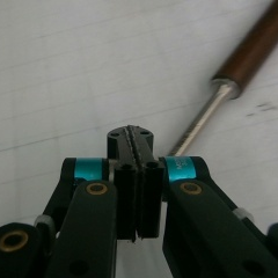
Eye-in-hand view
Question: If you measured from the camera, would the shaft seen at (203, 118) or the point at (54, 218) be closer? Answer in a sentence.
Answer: The shaft seen at (203, 118) and the point at (54, 218) differ in depth, and the closer of them is the point at (54, 218).

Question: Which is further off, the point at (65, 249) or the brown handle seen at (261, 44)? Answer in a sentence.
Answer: Of the point at (65, 249) and the brown handle seen at (261, 44), the camera is farther from the brown handle seen at (261, 44).

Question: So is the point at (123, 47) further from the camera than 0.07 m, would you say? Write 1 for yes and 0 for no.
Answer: 1

